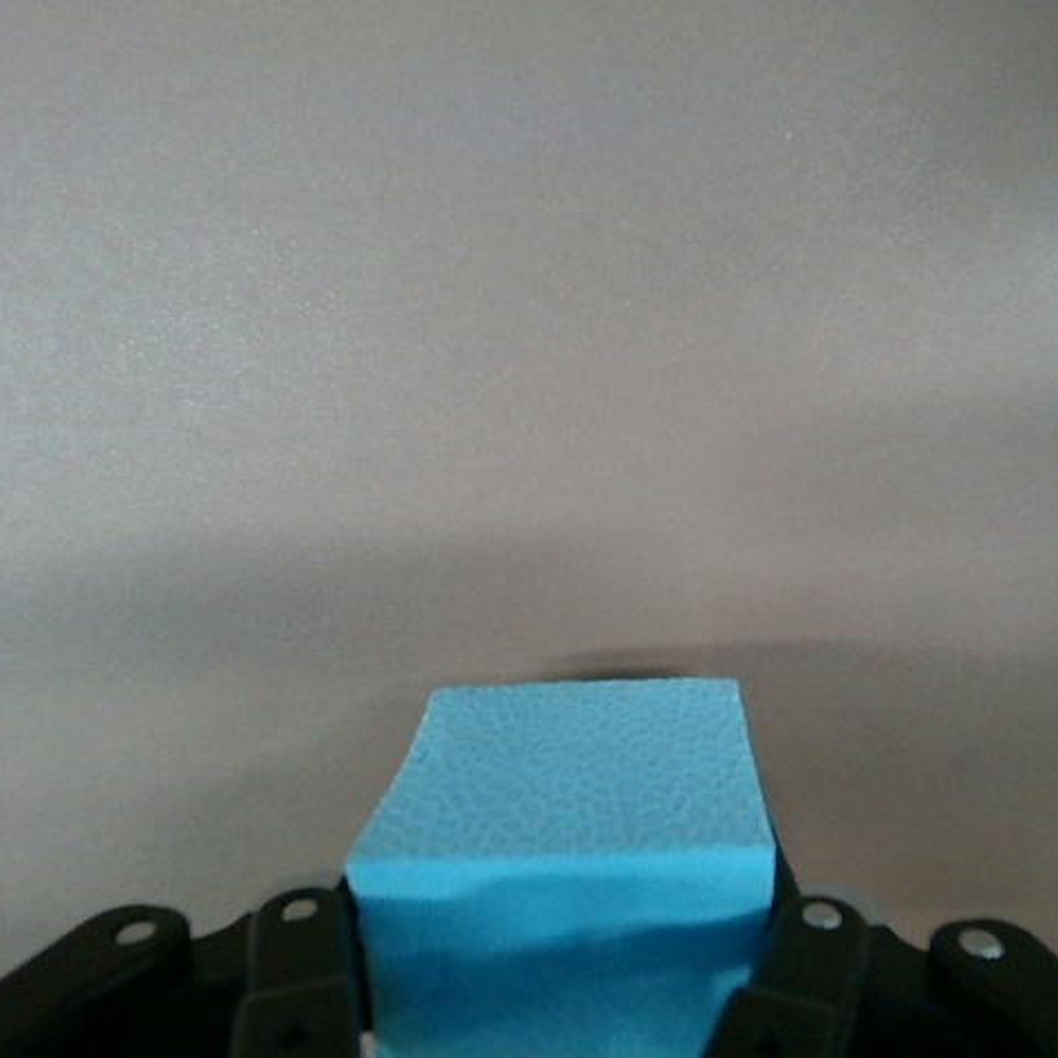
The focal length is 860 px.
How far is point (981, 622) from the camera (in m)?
0.195
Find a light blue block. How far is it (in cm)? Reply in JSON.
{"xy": [558, 871], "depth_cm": 11.0}
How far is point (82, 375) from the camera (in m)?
0.189
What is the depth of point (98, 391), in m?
0.189
